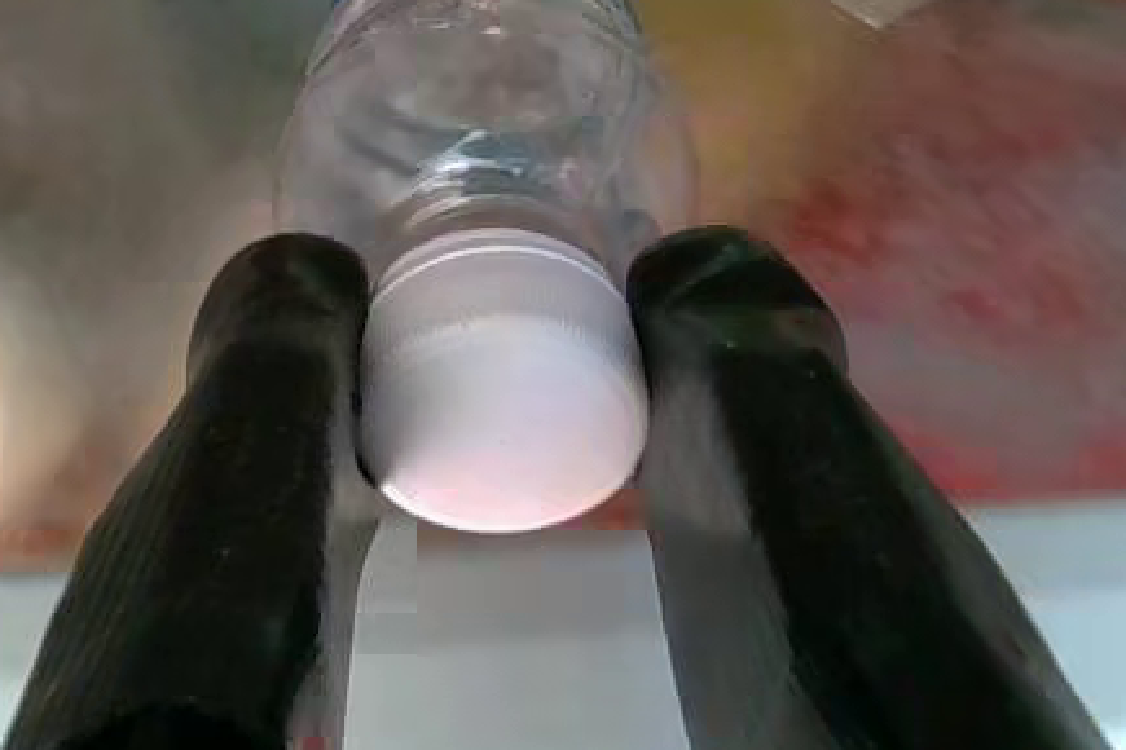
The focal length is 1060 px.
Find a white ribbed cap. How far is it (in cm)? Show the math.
Pixel: (506, 394)
Endpoints: (504, 228), (504, 531)
Size in pixels = 531 - 228 = 303 px
Actual size ~ 2.7 cm
Distance from the camera = focal length * actual size / size in pixels = 1060 * 2.7 / 303 = 9.4 cm
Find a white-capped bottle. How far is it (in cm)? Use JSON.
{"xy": [487, 138], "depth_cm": 12.5}
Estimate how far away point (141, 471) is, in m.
0.068
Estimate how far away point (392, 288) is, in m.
0.095
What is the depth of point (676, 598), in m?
0.086
